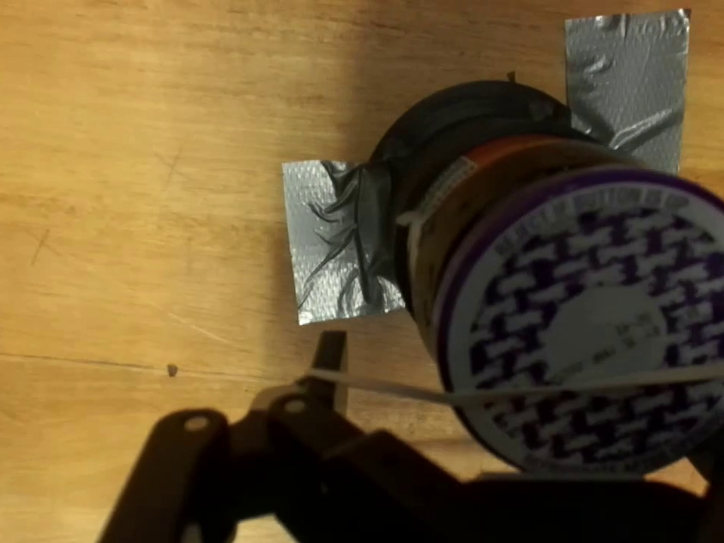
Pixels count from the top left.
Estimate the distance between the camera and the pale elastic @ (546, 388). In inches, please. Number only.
4.3

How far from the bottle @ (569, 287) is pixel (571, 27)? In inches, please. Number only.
6.0

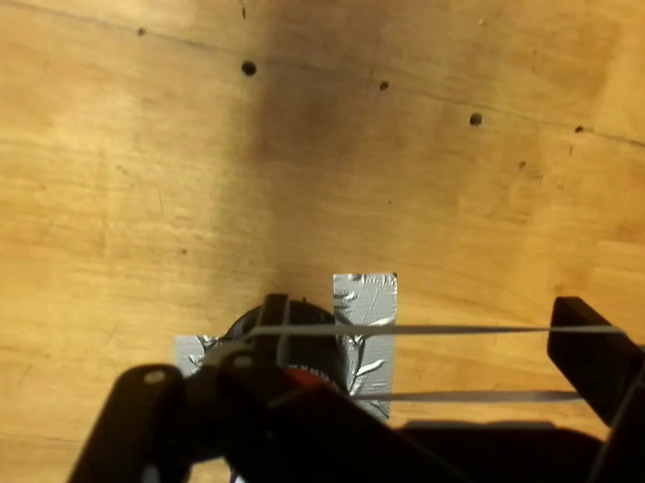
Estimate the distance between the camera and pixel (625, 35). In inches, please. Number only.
13.1

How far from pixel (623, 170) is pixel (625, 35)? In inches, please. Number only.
3.7

